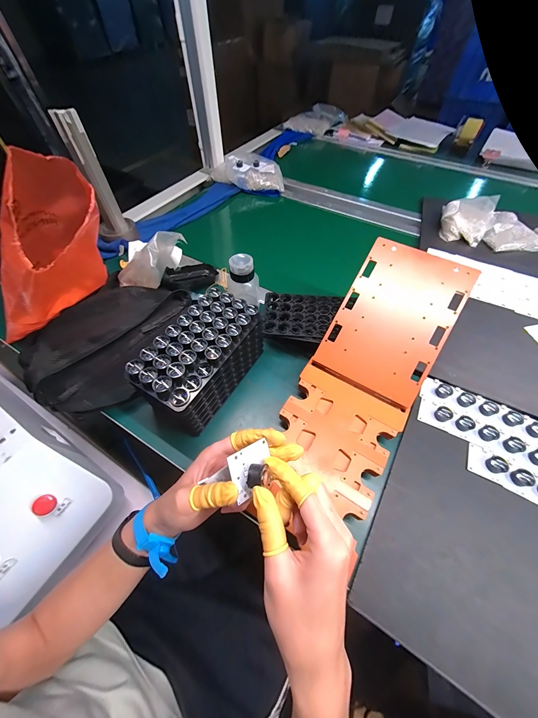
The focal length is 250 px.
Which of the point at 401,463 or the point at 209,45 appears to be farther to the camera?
the point at 209,45

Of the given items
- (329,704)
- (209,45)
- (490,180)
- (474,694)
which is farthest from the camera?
(490,180)

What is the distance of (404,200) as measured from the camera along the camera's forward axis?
110.9 cm

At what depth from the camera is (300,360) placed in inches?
18.69

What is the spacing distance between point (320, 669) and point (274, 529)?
88mm

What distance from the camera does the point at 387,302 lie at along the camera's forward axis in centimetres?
40.3

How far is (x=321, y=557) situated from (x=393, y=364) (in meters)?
0.29

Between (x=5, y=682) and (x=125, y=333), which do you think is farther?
(x=125, y=333)

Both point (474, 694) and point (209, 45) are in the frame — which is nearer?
point (474, 694)

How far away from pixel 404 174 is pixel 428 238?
587mm

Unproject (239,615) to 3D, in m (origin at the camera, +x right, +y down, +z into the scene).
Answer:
(-0.051, 0.436, 0.431)

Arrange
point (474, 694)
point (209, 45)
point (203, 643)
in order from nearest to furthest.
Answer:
point (474, 694) < point (203, 643) < point (209, 45)

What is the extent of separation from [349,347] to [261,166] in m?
0.77

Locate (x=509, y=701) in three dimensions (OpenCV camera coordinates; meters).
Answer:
(0.240, 0.341, 0.253)

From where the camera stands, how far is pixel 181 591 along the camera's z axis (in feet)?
1.48

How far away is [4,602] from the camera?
0.37m

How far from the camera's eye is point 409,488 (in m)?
0.36

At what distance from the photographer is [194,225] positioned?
2.886 feet

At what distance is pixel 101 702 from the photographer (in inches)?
11.81

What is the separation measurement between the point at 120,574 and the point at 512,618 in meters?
0.46

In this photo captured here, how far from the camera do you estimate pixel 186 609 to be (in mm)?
434

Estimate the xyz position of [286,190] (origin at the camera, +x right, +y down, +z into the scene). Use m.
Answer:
(0.058, -0.547, 0.822)

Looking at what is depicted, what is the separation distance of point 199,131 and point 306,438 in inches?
42.37
